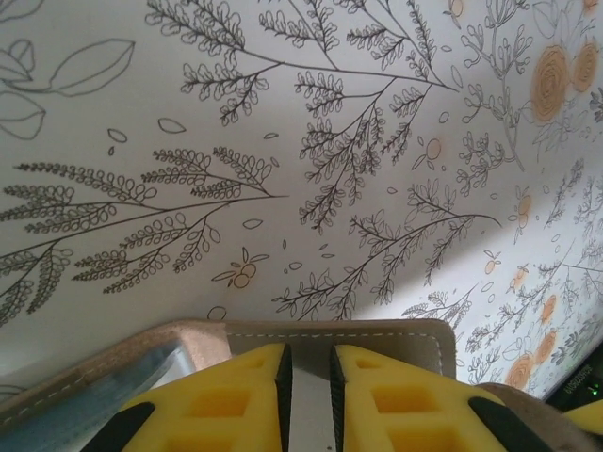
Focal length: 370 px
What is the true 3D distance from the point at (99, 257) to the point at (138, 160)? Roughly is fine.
roughly 3 centimetres

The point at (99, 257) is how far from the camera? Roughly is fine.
Looks like 9 centimetres.

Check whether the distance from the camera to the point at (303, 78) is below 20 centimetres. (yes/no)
Yes.

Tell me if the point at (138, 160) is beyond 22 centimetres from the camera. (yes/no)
No.

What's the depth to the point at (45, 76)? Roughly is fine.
Roughly 8 centimetres from the viewpoint.

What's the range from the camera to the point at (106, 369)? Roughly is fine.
Approximately 10 centimetres.

